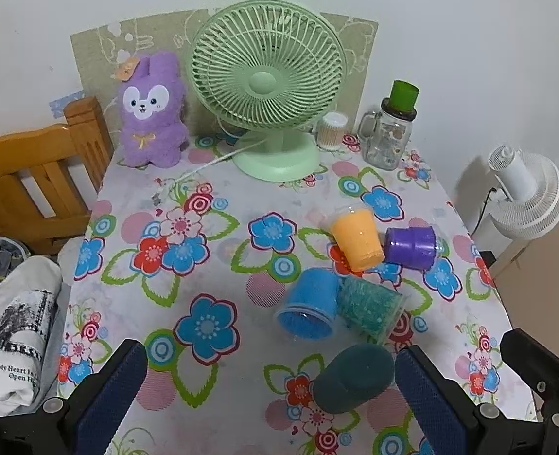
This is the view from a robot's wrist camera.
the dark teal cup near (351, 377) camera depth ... 24 centimetres
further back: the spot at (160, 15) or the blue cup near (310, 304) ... the spot at (160, 15)
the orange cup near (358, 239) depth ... 41 centimetres
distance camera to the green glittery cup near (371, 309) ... 34 centimetres
